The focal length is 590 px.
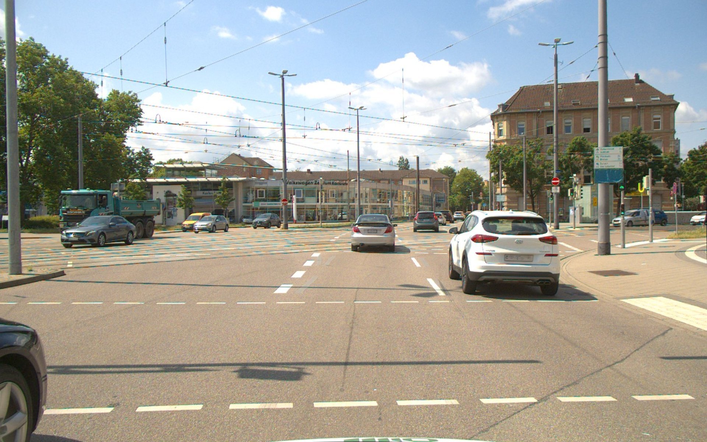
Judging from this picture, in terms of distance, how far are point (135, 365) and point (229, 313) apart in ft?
10.7

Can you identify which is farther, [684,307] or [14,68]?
[14,68]

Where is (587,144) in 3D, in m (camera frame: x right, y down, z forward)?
(30.15, -9.19, 78.70)

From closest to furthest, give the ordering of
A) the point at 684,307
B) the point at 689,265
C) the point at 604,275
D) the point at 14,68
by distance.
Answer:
1. the point at 684,307
2. the point at 14,68
3. the point at 604,275
4. the point at 689,265

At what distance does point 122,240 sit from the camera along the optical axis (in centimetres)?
3000

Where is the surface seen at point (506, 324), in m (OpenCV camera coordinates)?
(2.11, 1.46, 8.52)

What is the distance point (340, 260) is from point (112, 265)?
6785 mm

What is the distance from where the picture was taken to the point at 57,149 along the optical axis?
201 ft

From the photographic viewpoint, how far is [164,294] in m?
11.5

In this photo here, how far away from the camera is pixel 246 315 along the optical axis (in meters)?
9.19

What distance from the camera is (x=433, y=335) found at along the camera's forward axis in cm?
764

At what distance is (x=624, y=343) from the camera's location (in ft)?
23.9

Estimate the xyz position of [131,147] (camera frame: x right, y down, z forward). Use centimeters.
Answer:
(-3020, -879, 7878)

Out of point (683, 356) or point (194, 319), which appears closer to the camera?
point (683, 356)

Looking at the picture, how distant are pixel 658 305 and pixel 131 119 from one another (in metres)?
78.6

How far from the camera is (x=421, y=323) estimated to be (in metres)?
8.56

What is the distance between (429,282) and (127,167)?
69331mm

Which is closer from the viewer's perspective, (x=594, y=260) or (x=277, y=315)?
(x=277, y=315)

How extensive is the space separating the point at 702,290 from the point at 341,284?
24.0ft

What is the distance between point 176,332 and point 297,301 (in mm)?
3178

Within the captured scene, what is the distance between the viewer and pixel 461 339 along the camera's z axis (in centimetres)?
752

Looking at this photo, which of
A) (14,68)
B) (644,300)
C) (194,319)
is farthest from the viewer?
(14,68)

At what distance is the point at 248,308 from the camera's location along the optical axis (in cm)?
991
